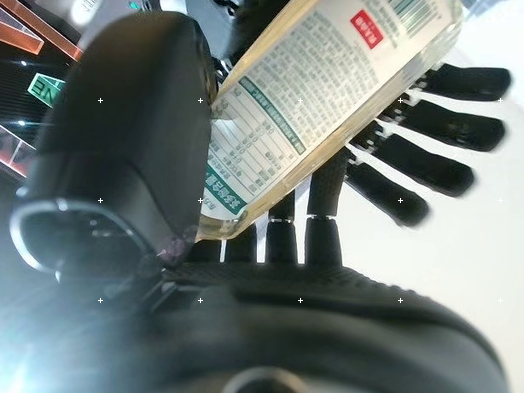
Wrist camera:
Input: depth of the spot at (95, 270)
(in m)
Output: Looks like 0.047 m.
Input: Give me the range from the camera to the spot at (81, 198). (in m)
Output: About 0.040 m.
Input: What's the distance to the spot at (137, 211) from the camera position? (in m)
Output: Maybe 0.045 m.
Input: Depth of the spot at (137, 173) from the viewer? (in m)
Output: Looks like 0.045 m.
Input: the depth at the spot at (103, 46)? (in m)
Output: Looks like 0.055 m.
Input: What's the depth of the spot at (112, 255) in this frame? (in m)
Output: Depth: 0.047 m.
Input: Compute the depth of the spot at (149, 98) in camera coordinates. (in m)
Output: 0.052 m.
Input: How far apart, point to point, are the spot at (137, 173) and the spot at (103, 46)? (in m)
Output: I'd say 0.033 m.
